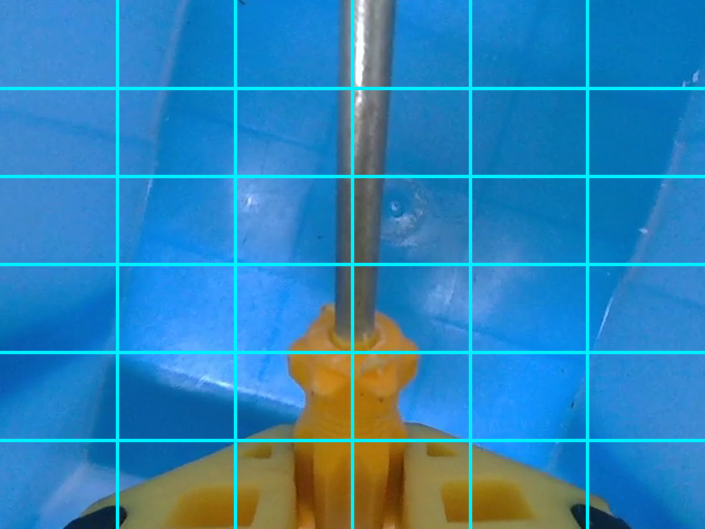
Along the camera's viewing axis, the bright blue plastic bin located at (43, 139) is 87 mm out.
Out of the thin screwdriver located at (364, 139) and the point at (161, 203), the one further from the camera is the point at (161, 203).
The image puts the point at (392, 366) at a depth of 70 mm.
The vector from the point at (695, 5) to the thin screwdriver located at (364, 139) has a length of 117 mm.
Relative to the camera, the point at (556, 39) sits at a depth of 126 mm.
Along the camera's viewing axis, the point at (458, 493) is 72 mm out.
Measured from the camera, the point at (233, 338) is 138 mm away.
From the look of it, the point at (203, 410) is 141 mm from the camera.
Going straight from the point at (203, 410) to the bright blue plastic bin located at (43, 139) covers 84 mm.
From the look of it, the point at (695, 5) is 125 mm from the camera.
